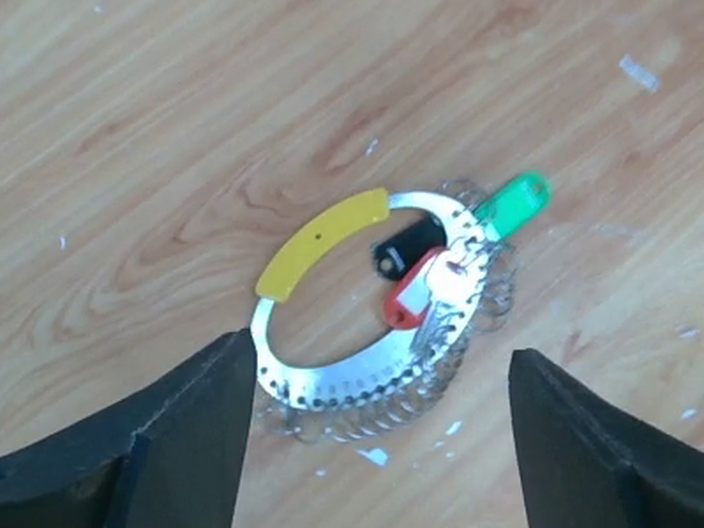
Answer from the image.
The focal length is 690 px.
The yellow tag at (322, 241) is where the green tag at (516, 203) has to end up. Which way does it move, left or right? left
Answer up or down. In the frame, which way is the red-tagged key from the green tag at (516, 203)? down
Is the green tag at (516, 203) more than 3.6 cm wide from edge to edge? (yes/no) no
What camera-frame translation would place the yellow tag at (322, 241) exactly where the red-tagged key at (415, 292) is (left/right, up/down, forward/back)? (Unit: cm) Round it. 5 to the right / 3 down / 0 forward
